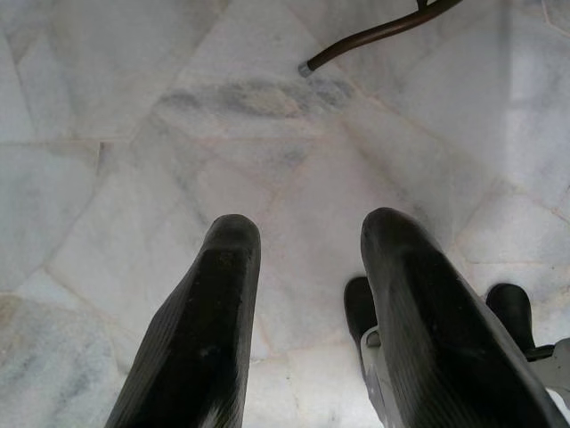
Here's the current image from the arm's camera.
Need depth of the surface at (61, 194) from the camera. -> 75.2 cm.
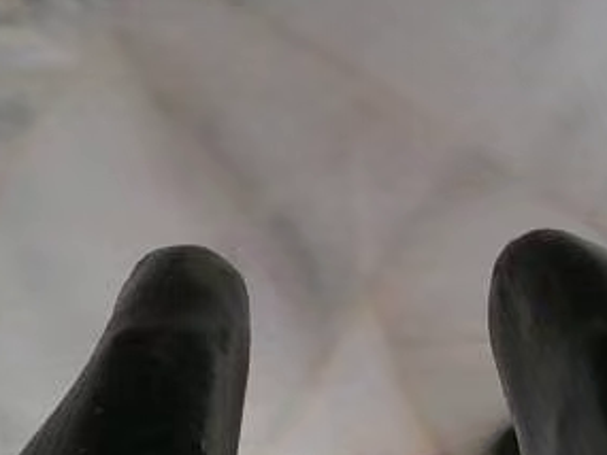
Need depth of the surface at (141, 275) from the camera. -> 9.6 cm.
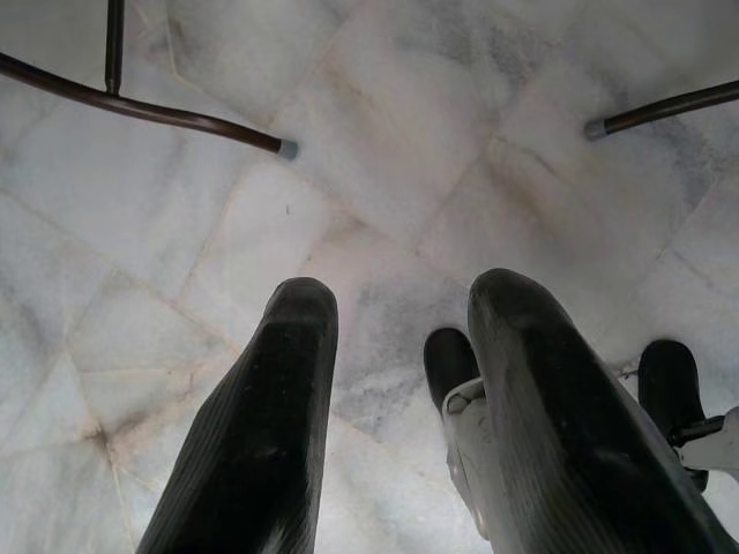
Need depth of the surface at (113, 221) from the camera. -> 70.2 cm.
